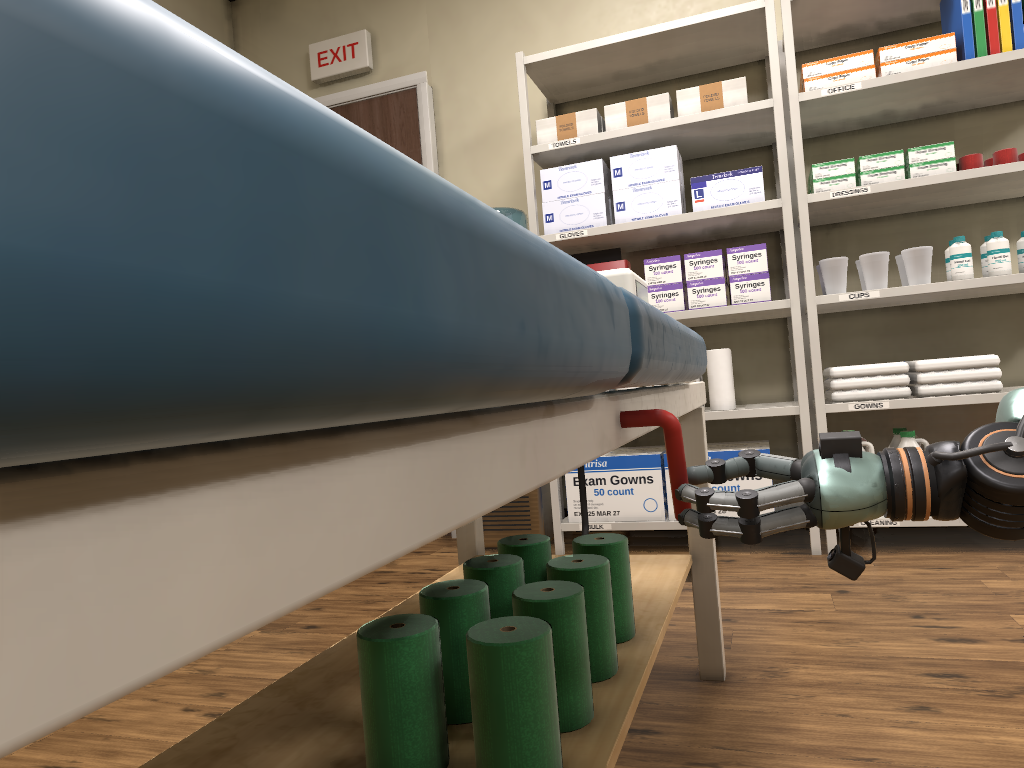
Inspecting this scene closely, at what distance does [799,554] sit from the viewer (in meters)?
2.43

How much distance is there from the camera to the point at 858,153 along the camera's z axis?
274.4 cm

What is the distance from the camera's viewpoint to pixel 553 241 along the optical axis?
8.827ft

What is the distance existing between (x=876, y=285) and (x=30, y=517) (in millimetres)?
2597

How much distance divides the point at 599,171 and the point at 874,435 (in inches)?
56.68

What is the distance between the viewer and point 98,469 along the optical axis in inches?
5.60

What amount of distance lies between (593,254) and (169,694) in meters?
1.98

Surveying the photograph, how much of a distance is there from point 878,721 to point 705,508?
3.105 ft

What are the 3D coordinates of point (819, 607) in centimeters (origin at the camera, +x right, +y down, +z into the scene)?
(79.8, 58.0, 187.1)

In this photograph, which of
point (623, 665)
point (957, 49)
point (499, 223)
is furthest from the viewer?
point (957, 49)

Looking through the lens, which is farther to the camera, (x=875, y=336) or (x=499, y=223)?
(x=875, y=336)

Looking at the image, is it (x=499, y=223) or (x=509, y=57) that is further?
(x=509, y=57)

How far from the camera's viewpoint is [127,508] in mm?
147

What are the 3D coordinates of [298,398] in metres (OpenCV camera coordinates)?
(-0.049, 0.003, 0.165)

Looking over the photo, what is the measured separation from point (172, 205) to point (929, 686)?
1624 mm

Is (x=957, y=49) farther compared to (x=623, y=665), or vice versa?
(x=957, y=49)

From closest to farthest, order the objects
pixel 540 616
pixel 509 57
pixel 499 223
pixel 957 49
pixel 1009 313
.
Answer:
1. pixel 499 223
2. pixel 540 616
3. pixel 957 49
4. pixel 1009 313
5. pixel 509 57

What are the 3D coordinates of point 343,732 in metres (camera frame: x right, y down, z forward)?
(-0.186, 0.385, 0.796)

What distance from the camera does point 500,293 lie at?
267 mm

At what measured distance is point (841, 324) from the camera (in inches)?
109.11

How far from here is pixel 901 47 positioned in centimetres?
231.7

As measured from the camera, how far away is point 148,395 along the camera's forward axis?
0.12 m

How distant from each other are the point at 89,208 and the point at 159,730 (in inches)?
65.04
